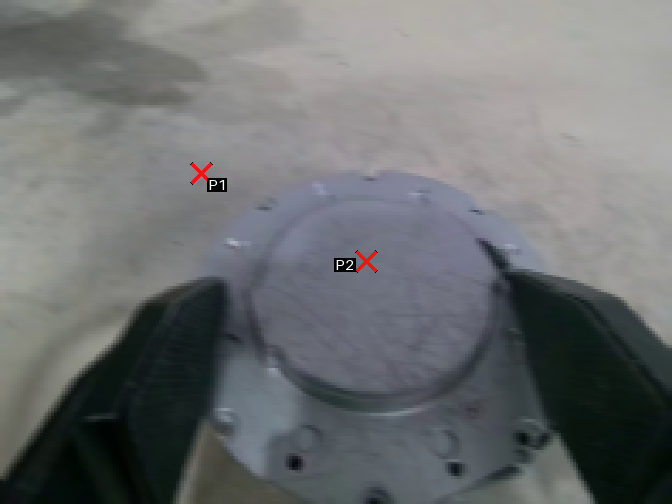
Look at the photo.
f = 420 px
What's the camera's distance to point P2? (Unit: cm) 10.4 centimetres
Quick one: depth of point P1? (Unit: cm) 16.7 centimetres
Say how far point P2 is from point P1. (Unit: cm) 9.5 centimetres
